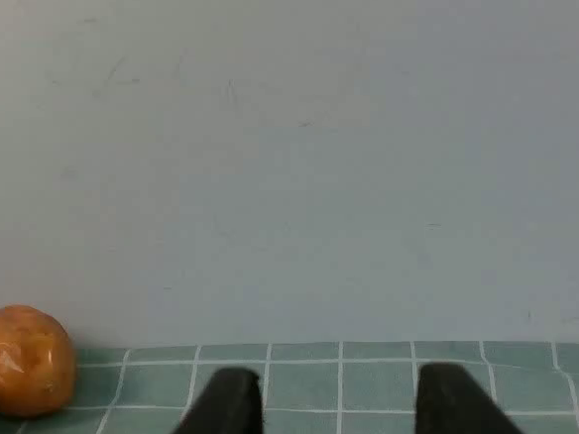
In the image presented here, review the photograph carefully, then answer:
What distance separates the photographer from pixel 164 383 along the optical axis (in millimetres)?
576

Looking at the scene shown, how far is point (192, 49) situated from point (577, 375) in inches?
12.41

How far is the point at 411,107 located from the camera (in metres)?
0.558

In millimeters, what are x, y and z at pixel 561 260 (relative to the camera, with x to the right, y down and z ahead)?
(177, 28, 583)

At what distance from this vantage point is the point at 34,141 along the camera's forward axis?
1.911 feet

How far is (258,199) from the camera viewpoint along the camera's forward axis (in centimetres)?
58.5

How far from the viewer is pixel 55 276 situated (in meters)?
0.613

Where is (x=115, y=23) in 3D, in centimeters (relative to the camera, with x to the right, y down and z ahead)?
(-10.7, -11.9, 55.4)

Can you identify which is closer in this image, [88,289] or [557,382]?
[557,382]

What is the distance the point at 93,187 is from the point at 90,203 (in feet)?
0.037

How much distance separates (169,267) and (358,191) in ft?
0.451

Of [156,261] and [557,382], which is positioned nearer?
[557,382]

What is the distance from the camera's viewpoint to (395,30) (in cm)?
54.3

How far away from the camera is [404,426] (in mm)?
515

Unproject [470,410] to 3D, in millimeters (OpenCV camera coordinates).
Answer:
(20, 22, 100)

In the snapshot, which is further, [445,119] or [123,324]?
[123,324]

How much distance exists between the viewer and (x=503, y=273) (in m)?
0.590

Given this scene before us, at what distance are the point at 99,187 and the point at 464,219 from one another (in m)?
0.238

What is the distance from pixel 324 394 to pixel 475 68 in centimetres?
22.0

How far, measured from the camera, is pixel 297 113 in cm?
56.5

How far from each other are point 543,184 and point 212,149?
0.696 feet
